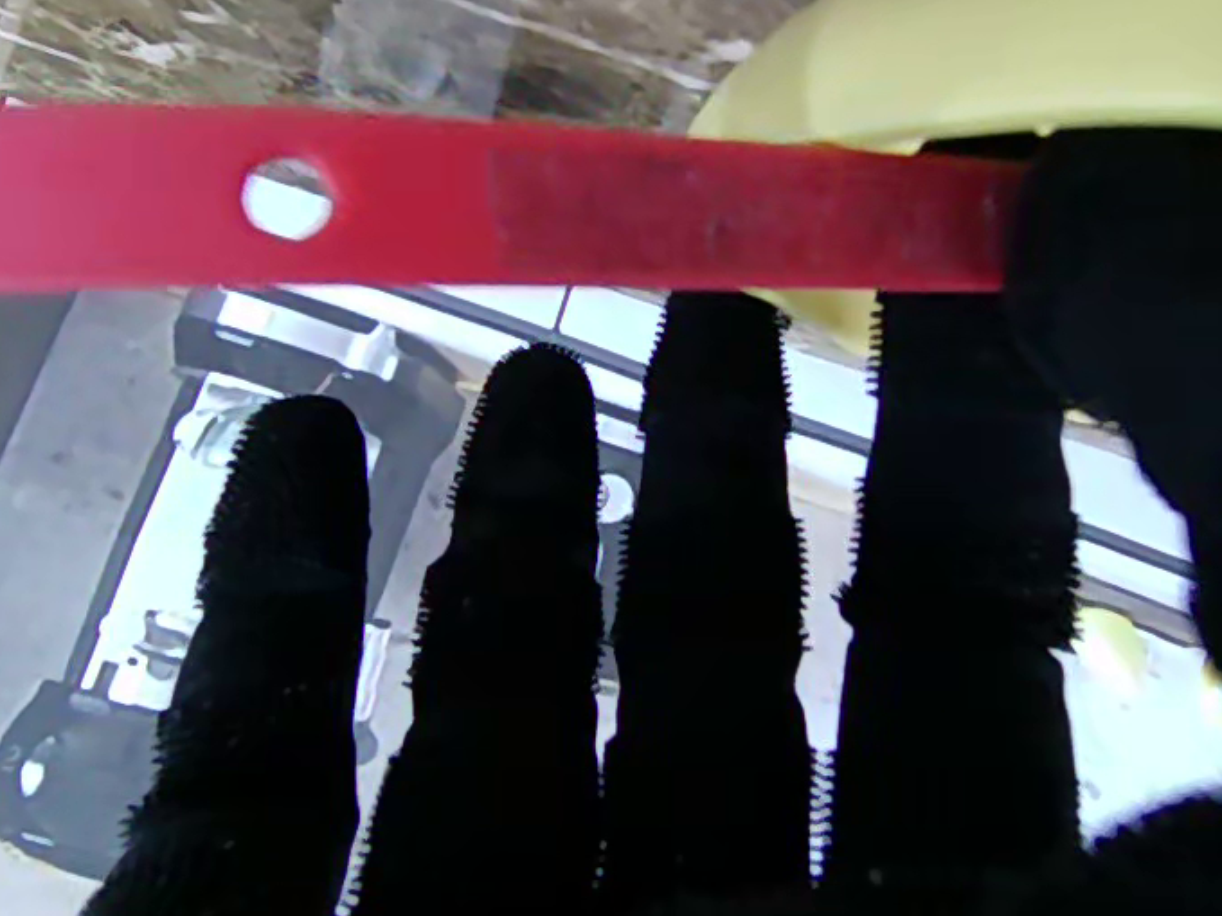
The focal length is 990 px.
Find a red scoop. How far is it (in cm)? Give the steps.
Pixel: (443, 200)
Edge pixels: (447, 119), (447, 283)
Size in the image = 283 - 119 = 164 px
True size: about 1.3 cm
Distance = focal length * true size / size in the image = 990 * 1.3 / 164 = 7.8 cm
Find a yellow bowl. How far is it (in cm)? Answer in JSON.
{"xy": [1197, 35], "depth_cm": 7.6}
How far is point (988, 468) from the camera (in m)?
0.106
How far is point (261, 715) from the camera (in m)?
0.104
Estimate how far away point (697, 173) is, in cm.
8.8
